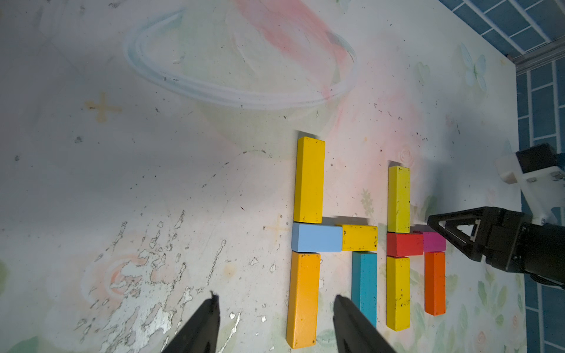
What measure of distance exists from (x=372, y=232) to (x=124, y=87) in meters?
0.30

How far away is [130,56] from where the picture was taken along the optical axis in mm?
171

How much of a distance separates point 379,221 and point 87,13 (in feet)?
1.21

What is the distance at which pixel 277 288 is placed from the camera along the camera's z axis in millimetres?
214

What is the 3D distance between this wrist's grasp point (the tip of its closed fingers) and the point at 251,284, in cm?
11.9

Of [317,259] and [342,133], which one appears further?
[342,133]

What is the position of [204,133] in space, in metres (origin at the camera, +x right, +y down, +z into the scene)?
(-0.071, -0.048, 0.192)

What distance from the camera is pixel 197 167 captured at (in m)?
0.19

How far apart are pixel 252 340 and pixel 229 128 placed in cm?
20.2

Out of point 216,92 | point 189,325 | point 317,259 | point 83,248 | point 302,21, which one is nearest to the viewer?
point 189,325

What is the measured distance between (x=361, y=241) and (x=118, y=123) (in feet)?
0.90

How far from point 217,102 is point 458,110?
45.0 cm

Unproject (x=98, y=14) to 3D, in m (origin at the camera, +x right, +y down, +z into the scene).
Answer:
(-0.147, -0.134, 0.164)

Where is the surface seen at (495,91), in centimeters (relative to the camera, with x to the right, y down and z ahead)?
(49.1, -20.1, 44.7)

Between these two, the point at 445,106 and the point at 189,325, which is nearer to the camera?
the point at 189,325

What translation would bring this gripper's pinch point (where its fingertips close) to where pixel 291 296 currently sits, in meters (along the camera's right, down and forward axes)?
(0.015, 0.060, 0.120)

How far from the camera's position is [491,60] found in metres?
0.45

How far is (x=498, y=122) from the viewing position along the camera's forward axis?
446 millimetres

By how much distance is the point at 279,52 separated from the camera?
0.23 metres

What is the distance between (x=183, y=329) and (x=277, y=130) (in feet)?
0.62

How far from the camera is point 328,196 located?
247mm

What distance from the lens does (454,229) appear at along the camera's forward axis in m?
0.29

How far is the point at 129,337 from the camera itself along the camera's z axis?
0.528 feet

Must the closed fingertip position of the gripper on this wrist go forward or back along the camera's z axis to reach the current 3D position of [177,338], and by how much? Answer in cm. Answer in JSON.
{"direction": "back", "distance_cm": 2.7}

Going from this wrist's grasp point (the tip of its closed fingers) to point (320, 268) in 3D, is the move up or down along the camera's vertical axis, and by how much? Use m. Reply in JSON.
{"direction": "down", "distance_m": 0.034}

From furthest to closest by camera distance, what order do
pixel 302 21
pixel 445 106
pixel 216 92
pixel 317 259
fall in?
pixel 445 106 → pixel 302 21 → pixel 317 259 → pixel 216 92

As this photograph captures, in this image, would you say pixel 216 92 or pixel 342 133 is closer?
pixel 216 92
